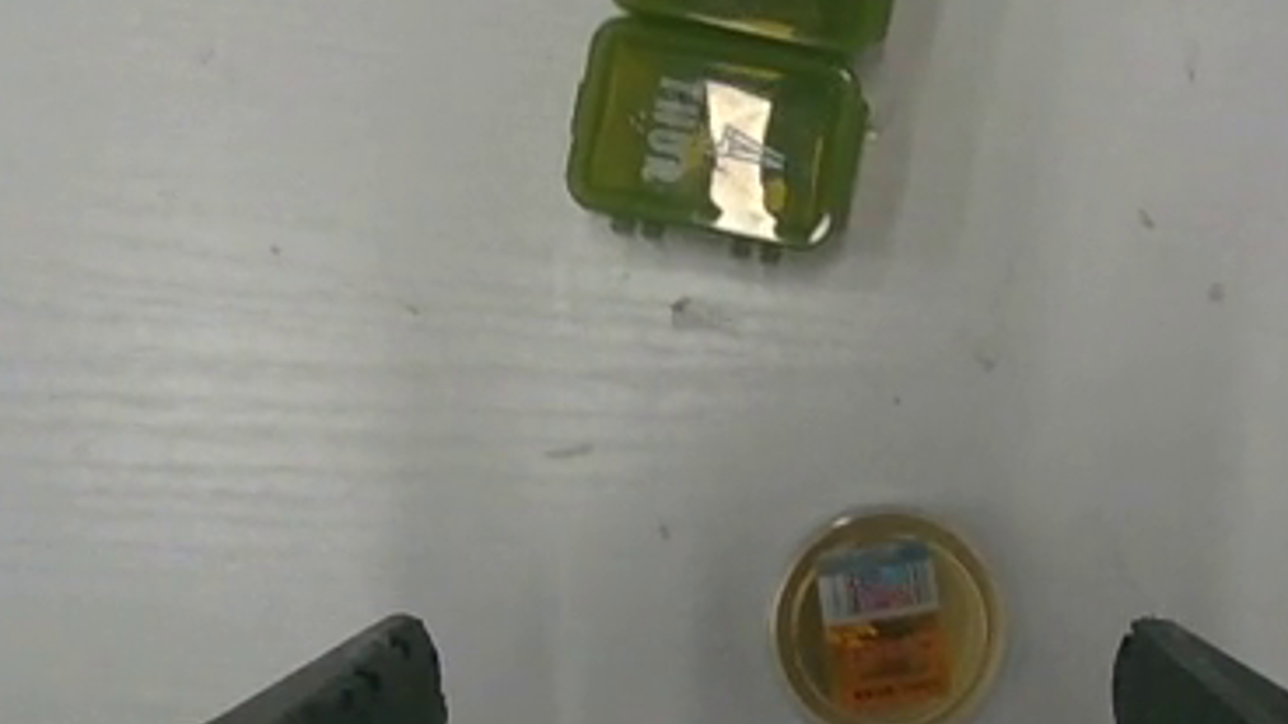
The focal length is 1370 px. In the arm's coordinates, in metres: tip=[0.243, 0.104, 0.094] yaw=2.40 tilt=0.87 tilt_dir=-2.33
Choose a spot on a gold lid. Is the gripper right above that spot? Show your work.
Gold lid: pixel (883, 617)
Going straight down, the gripper lands at: (776, 597)
Offset right in the picture ≈ 0.017 m
Offset up in the picture ≈ -0.002 m
Picture right, in the arm's axes = (cos(yaw), sin(yaw)) = (cos(2.40), sin(2.40)) = (-0.737, 0.675)
Picture up, in the arm's axes = (-sin(yaw), cos(yaw)) = (-0.675, -0.737)
Move = offset right × picture right + offset up × picture up = 0.017 × (-0.737, 0.675) + (-0.002) × (-0.675, -0.737) = (-0.011, 0.013) m
Goal = tip + move = (0.243, 0.104) + (-0.011, 0.013) = (0.232, 0.117) m
Length of the move = √((-0.011)² + 0.013²) = 0.017 m
Lined up (within 0.02 m)? 0.017 < 0.02, so yes
